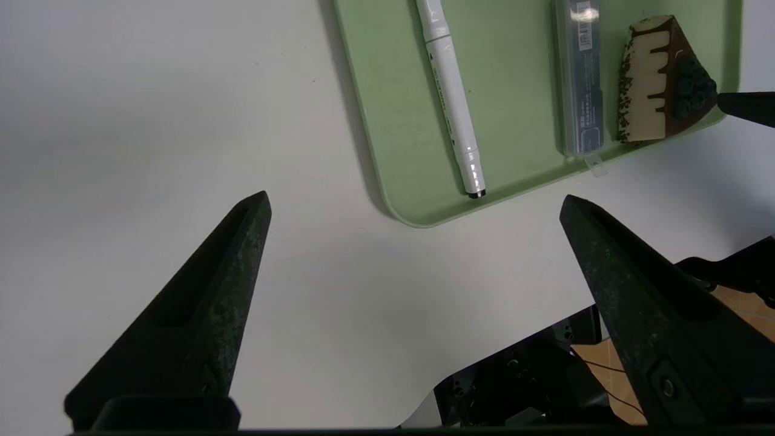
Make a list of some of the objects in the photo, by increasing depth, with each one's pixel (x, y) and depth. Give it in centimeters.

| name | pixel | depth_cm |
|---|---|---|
| white marker pen | [437, 37] | 25.7 |
| green tray | [505, 51] | 29.3 |
| clear plastic case | [579, 44] | 29.6 |
| cake slice | [665, 90] | 30.2 |

